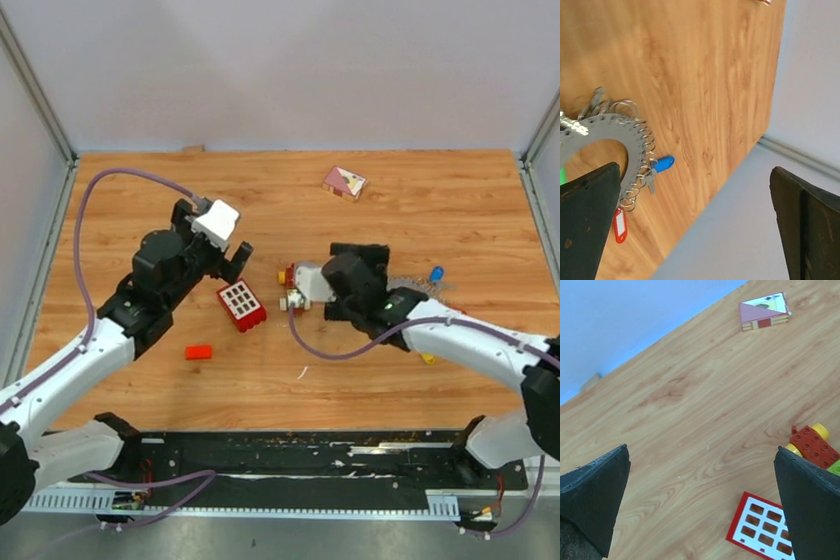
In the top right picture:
**Question:** State the lateral offset of the red key at (618, 224) with respect to the gripper tips.
**Answer:** For the red key at (618, 224): 4.1 inches to the left.

**Question:** Tell me whether the blue key at (660, 164) is left or right of the end effector.
**Answer:** From what I can see, left.

**Question:** Still short of the blue key at (660, 164) after the jaws advance 2 inches straight ahead? (yes/no)
**Answer:** Yes.

**Question:** Guess how far the red key at (618, 224) is from the lens.
**Answer:** Depth: 12.5 inches.

